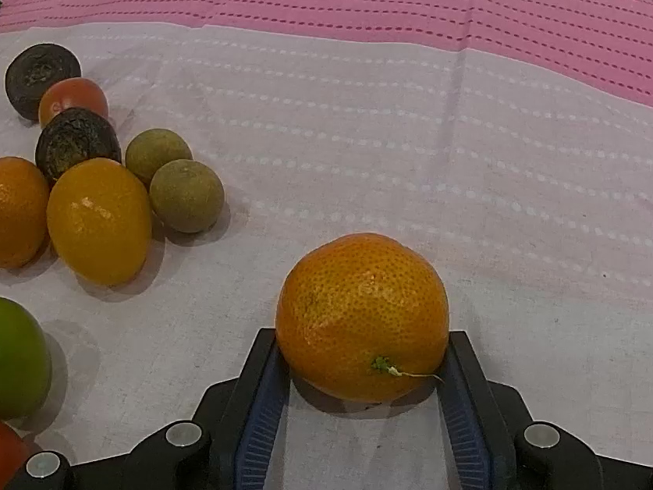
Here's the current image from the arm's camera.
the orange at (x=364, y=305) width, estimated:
38 mm.
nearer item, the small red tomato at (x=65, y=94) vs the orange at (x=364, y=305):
The orange.
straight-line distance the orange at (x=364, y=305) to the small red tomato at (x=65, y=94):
157 mm.
